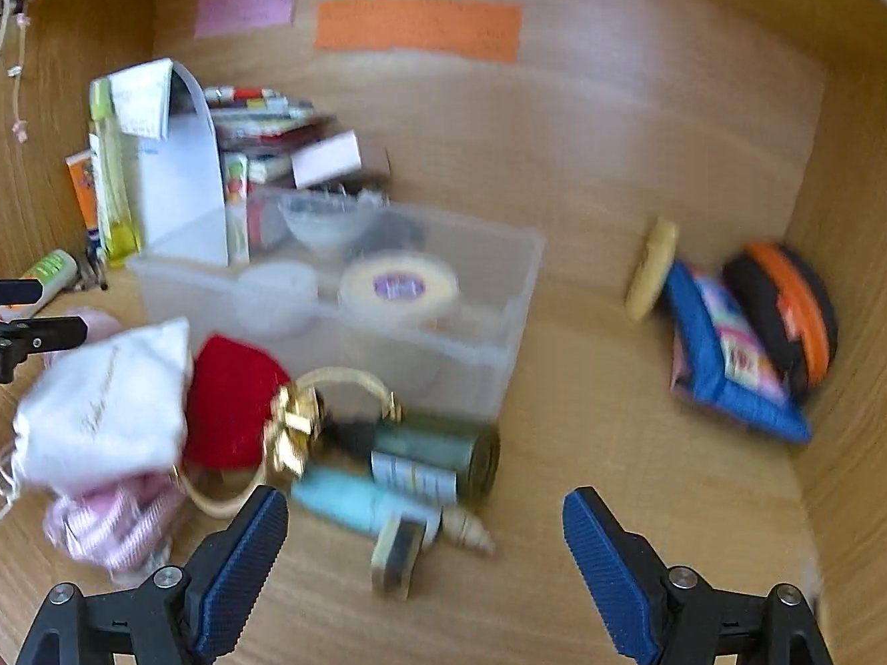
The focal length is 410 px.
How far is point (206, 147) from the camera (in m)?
0.286
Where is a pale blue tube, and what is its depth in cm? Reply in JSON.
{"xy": [353, 501], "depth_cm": 18.3}
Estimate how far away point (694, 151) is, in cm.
28.2
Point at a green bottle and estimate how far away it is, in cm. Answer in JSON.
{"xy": [442, 459], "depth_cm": 17.1}
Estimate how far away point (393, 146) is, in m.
0.372
